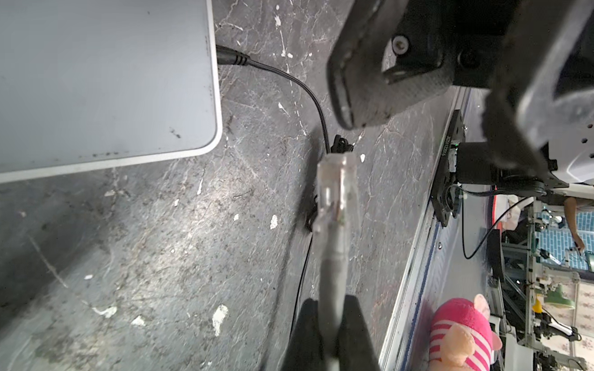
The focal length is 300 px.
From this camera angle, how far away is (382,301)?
302 mm

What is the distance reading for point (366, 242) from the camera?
10.77 inches

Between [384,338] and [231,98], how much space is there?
267mm

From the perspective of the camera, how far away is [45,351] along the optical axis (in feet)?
0.371

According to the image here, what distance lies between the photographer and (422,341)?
1.264ft

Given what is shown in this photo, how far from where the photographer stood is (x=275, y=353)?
0.193 m

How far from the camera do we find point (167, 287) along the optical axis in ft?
0.462

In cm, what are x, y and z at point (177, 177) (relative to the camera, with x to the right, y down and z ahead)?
(-5.1, -0.4, 13.9)

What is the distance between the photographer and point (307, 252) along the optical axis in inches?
8.29

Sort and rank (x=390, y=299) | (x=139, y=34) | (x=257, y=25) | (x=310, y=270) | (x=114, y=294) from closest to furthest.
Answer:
(x=139, y=34)
(x=114, y=294)
(x=257, y=25)
(x=310, y=270)
(x=390, y=299)

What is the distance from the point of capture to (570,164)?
0.316 metres

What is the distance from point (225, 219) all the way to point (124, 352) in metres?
0.060

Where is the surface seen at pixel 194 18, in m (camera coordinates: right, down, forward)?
(-0.039, -0.061, 0.115)

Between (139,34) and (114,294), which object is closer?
(139,34)

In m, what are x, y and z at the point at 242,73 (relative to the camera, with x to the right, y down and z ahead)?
(-0.029, -0.057, 0.161)

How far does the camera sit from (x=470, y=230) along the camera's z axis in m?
0.588

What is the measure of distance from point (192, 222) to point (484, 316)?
0.388 m

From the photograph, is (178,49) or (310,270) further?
(310,270)

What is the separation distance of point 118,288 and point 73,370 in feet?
0.083

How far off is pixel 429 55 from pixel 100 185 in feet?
0.411

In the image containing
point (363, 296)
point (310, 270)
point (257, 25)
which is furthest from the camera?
point (363, 296)

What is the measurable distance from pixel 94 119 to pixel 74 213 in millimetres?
36

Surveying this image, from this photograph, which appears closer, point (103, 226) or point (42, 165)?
point (42, 165)
